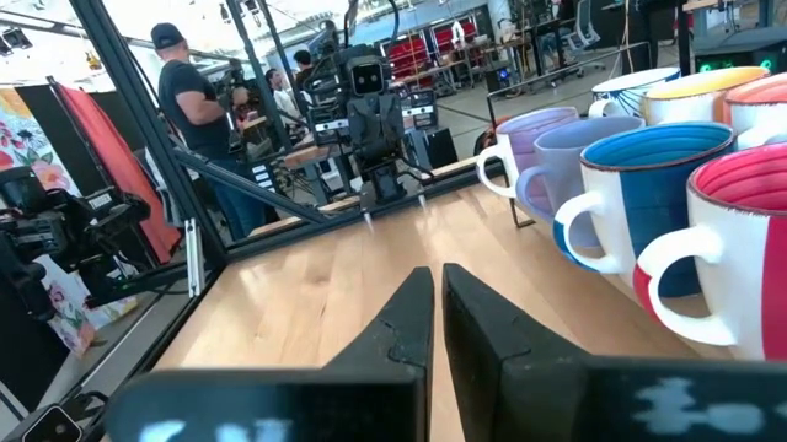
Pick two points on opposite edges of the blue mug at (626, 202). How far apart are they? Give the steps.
True span ≈ 12.0 cm
Endpoints: (589, 268), (672, 124)
Span in pixels = sqrt((672 - 589)^2 + (268 - 124)^2) = 166 px
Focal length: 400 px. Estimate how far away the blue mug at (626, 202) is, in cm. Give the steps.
Depth = focal length * true span / span in pixels = 400 * 12.0 / 166 = 28.9 cm
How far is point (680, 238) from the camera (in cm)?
18.2
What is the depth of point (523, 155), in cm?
41.7
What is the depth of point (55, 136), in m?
2.75
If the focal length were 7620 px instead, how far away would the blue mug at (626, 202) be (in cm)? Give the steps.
Depth = focal length * true span / span in pixels = 7620 * 12.0 / 166 = 550.8 cm
